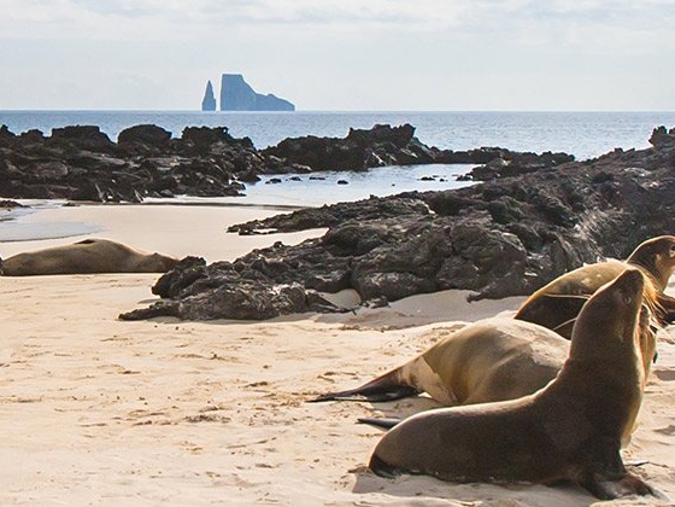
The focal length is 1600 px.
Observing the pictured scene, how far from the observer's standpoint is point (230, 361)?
843cm

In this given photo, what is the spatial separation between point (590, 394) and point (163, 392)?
93.6 inches

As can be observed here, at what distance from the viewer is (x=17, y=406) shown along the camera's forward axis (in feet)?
22.9

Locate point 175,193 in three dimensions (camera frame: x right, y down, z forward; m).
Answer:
(-3.33, -1.22, 32.62)

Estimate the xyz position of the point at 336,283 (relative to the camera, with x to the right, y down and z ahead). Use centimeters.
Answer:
(-1, 21, 1119)

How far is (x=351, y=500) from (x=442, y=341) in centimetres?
223

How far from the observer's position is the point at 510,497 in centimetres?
525

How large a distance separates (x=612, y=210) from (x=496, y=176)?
1922 cm

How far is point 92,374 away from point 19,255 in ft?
23.3

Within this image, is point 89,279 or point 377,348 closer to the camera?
point 377,348

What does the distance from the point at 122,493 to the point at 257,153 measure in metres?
42.2

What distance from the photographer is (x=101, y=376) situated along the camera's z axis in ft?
25.9

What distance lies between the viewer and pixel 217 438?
6164 mm

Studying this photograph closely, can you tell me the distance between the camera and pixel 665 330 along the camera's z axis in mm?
9270

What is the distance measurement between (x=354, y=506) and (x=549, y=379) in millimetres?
1802

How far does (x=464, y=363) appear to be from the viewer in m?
6.98

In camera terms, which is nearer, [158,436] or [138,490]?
[138,490]

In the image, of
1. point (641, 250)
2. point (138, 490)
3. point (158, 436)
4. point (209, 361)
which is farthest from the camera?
point (641, 250)

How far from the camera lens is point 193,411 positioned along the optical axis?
6811 millimetres

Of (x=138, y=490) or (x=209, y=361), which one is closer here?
(x=138, y=490)

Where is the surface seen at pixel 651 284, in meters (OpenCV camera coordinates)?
(1.85, 0.18, 9.77)

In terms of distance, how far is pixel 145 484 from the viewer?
5.26 m

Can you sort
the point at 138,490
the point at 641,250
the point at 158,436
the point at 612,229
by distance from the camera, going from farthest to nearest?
the point at 612,229
the point at 641,250
the point at 158,436
the point at 138,490
